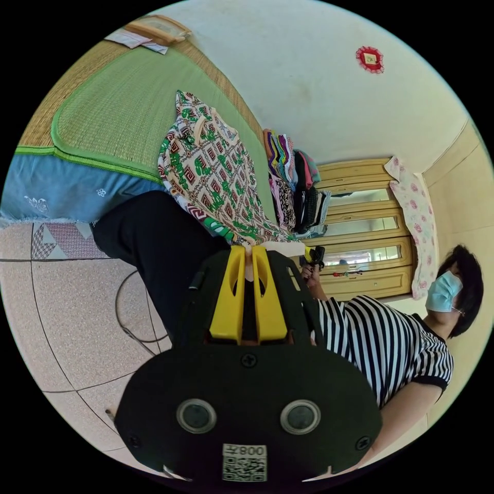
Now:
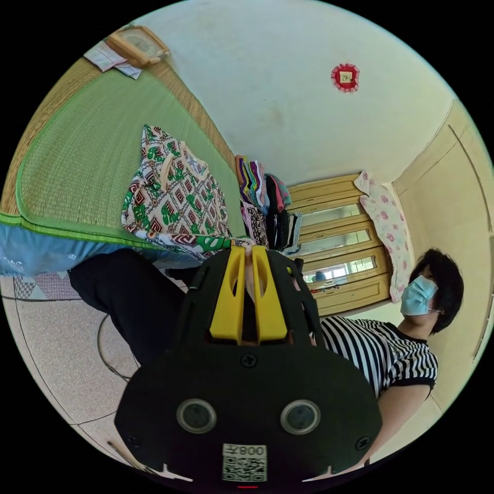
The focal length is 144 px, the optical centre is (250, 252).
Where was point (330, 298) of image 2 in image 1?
[352, 283]
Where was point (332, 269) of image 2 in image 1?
[356, 254]
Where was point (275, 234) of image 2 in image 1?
[302, 210]
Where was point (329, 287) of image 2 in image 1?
[352, 272]
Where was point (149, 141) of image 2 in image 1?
[182, 103]
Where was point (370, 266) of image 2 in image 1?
[395, 256]
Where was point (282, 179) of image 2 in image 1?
[311, 156]
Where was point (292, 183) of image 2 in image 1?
[321, 162]
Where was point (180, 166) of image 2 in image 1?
[211, 129]
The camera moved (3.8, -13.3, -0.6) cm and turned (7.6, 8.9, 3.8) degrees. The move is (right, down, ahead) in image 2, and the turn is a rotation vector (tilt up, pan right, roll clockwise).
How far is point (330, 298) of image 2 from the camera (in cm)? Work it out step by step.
Match in image 1: (352, 283)
Lens distortion: too large to triangulate
Estimated depth ≈ 327.8 cm
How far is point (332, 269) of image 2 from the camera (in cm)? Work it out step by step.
Match in image 1: (356, 254)
Lens distortion: too large to triangulate
Estimated depth ≈ 342.2 cm
